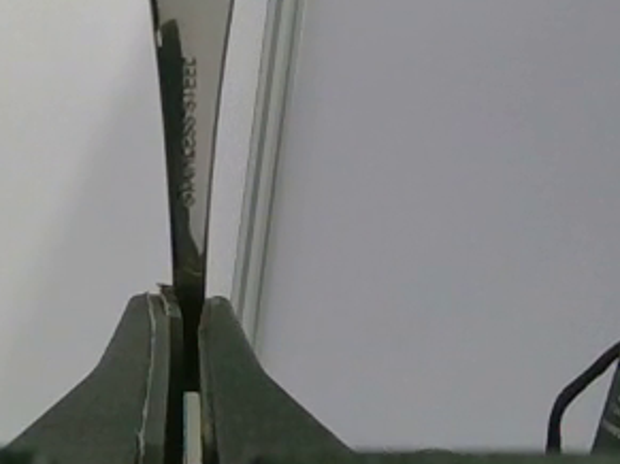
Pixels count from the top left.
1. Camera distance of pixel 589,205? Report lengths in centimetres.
88.5 centimetres
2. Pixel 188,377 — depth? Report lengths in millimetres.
110 millimetres
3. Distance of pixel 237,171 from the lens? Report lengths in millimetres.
1031 millimetres
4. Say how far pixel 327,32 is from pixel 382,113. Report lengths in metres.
0.112 metres
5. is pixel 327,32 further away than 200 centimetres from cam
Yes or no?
no
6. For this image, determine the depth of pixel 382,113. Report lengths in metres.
0.983 metres
